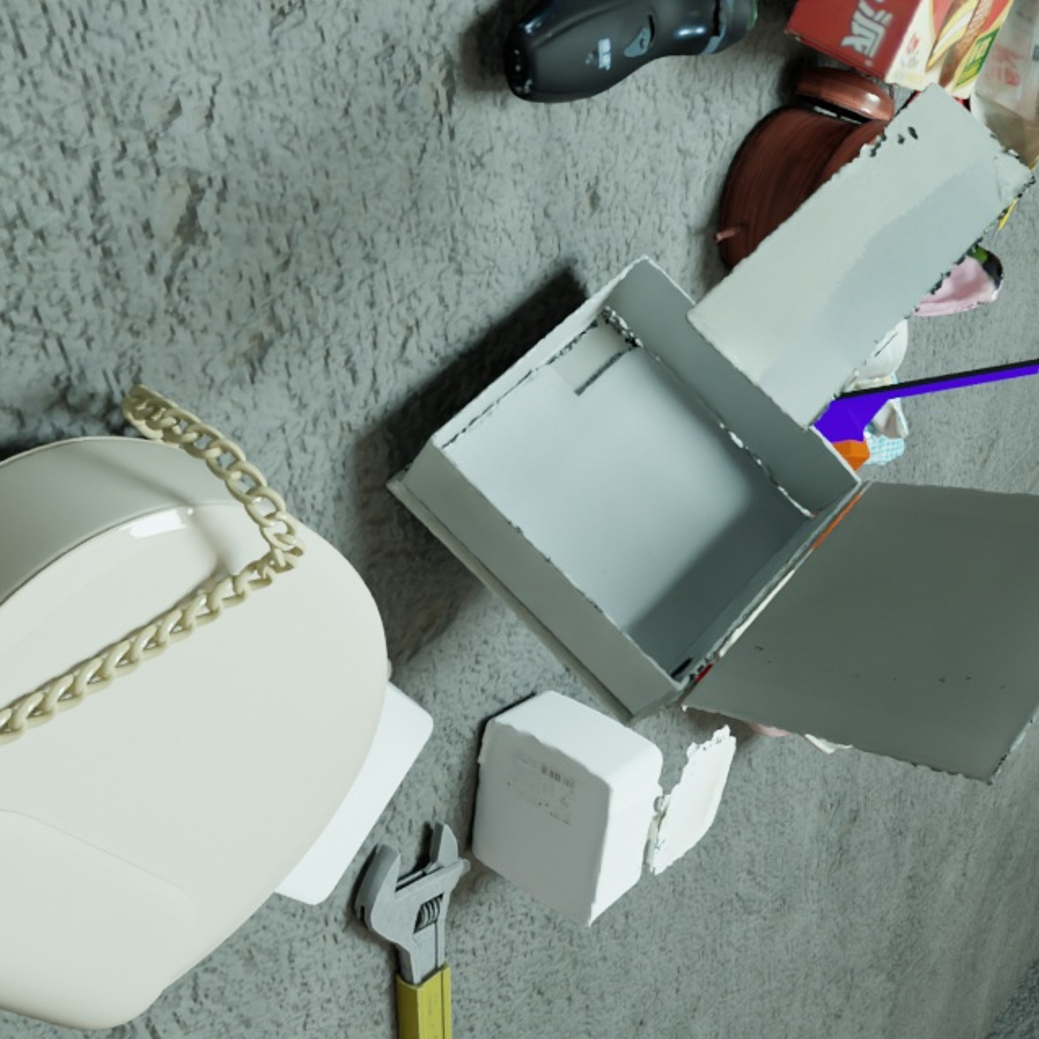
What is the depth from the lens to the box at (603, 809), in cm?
88.7
